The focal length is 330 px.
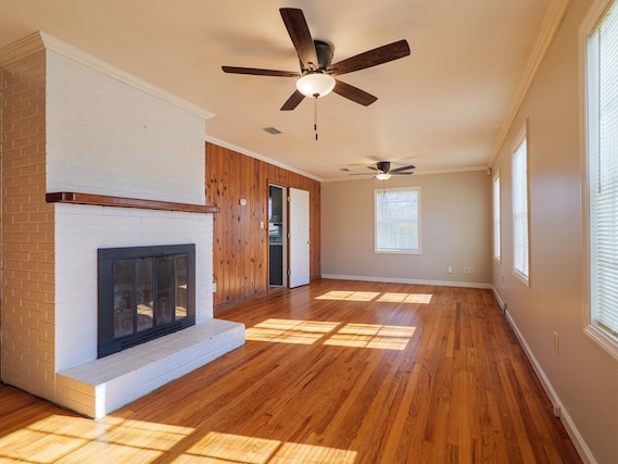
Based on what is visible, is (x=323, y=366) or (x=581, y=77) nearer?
(x=581, y=77)

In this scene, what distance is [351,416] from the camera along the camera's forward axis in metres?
2.10

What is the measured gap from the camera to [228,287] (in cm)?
503

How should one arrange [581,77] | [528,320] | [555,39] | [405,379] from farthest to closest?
1. [528,320]
2. [405,379]
3. [555,39]
4. [581,77]

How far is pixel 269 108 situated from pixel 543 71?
235cm

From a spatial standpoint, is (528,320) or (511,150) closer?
(528,320)

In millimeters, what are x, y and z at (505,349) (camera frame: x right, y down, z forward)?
(1904, 1138, 3272)

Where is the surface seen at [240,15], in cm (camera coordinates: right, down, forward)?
(-42, -132, 203)

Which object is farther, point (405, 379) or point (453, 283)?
point (453, 283)

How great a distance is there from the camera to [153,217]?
297 centimetres

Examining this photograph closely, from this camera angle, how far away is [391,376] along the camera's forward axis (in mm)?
2678

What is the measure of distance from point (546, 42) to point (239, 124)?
301 cm

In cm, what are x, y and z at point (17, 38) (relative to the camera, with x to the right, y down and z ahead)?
(-199, -132, 225)

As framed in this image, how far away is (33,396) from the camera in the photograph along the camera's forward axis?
2329mm

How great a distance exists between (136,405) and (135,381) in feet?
0.51

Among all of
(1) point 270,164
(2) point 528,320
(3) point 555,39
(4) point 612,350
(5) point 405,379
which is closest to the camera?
(4) point 612,350

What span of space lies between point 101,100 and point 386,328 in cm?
363

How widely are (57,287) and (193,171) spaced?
1675 millimetres

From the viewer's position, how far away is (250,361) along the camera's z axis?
9.76 ft

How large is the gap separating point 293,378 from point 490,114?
3454mm

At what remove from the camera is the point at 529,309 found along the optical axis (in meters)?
3.03

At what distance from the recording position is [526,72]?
107 inches

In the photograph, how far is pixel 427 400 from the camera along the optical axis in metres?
2.30
